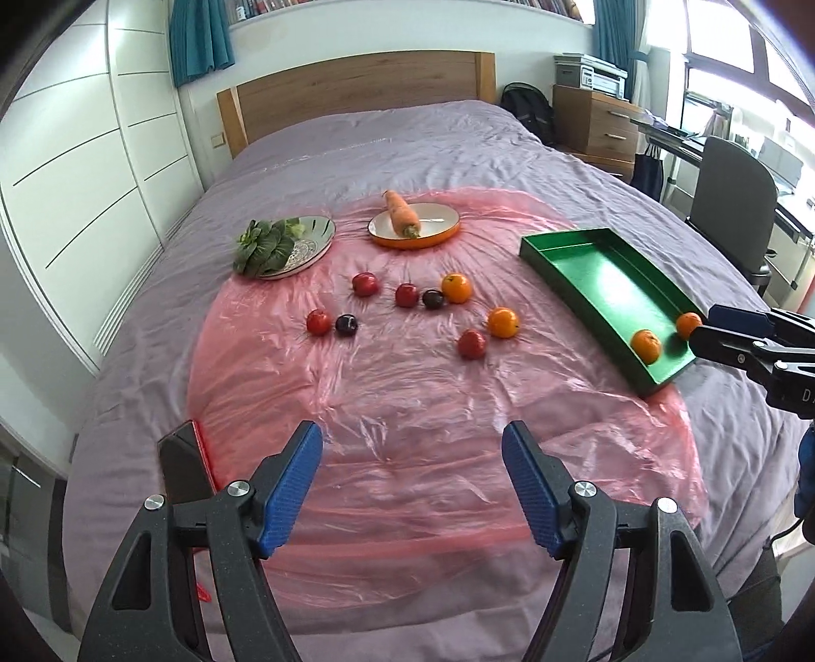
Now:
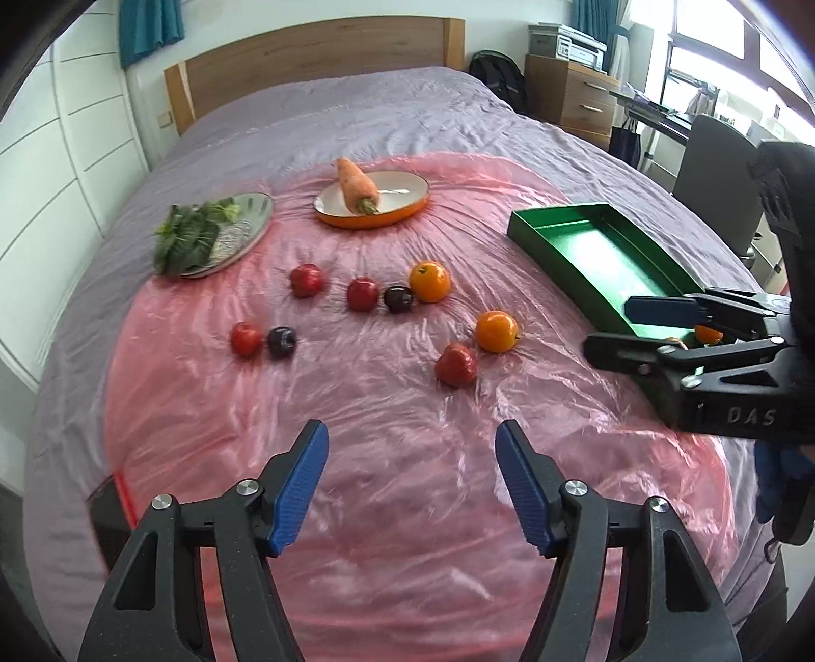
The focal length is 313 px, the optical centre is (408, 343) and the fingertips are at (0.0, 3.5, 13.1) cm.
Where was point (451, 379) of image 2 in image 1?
[468, 353]
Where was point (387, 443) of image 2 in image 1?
[420, 390]
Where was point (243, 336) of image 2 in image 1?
[319, 319]
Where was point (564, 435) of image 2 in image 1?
[546, 391]
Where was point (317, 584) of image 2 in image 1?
[360, 486]
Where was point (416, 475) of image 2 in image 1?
[438, 411]
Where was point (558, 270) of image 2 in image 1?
[556, 282]
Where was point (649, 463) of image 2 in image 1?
[618, 419]
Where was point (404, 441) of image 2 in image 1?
[431, 390]
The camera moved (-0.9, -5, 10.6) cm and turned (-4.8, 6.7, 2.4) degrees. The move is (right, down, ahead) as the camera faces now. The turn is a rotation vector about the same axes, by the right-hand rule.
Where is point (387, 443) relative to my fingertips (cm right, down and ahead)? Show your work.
Same point in image 1: (420, 390)
Lens distortion: small
With the camera's turn undone = (420, 390) rotated by (4.8, -6.7, -2.4) degrees = (385, 364)
Shift in y = 364 - 443 = -79 px
Pixels from centre = 364 - 343 = 21 px
Depth = (focal length * move down - pixels from centre * move ahead) / shift = (313 * (-5) - 21 * 10.6) / (-79) = (-1565 - 222.6) / (-79) = -1787.6 / (-79) = 22.6 cm
Right of the camera: about -1.6 cm
Down from the camera: about 7.5 cm
Offset = (right, down, depth) - fingertips = (-1.6, 7.5, 22.6) - (0.0, 3.5, 13.1) = (-1.6, 4.0, 9.5) cm
Between the fingers? no
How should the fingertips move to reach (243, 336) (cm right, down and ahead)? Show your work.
Same point in image 1: (319, 319)
Lens distortion: noticeable, but triangulation still works here
With the camera's turn undone = (319, 319) rotated by (4.8, -6.7, -2.4) degrees = (275, 296)
Shift in y = 296 - 336 = -40 px
Pixels from centre = 296 - 343 = -47 px
Depth = (focal length * move down - pixels from centre * move ahead) / shift = (313 * (-5) - (-47) * 10.6) / (-40) = (-1565 - (-498.2)) / (-40) = -1066.8 / (-40) = 26.7 cm
Right of the camera: about -15.6 cm
Down from the camera: about -0.7 cm
Offset = (right, down, depth) - fingertips = (-15.6, -0.7, 26.7) - (0.0, 3.5, 13.1) = (-15.6, -4.2, 13.6) cm
Between the fingers? no
